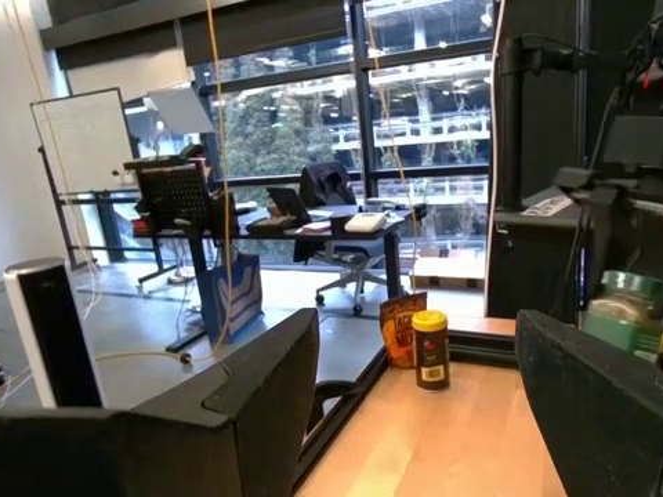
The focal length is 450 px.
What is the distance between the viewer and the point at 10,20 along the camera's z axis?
155.57 inches

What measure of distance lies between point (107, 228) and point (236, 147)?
1581 millimetres

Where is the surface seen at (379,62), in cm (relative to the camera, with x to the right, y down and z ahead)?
(36.2, -139.5, 334.4)

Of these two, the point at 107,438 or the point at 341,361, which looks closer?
the point at 107,438

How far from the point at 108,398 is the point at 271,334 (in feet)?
8.952

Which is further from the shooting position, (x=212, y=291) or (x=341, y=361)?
(x=212, y=291)

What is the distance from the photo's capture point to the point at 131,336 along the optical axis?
3173mm

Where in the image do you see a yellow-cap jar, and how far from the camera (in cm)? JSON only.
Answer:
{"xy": [428, 349], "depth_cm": 61.4}

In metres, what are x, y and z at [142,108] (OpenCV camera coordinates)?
(-1.503, -1.123, 3.695)

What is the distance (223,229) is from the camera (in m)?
2.399

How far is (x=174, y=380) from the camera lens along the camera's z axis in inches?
100.44

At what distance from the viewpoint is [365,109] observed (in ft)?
11.351

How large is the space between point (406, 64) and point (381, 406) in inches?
123.95

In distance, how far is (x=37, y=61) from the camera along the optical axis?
4.133 meters

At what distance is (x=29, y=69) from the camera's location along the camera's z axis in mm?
4079

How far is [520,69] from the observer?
978mm

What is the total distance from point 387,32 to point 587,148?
246.9 cm

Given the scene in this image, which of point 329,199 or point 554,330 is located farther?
point 329,199
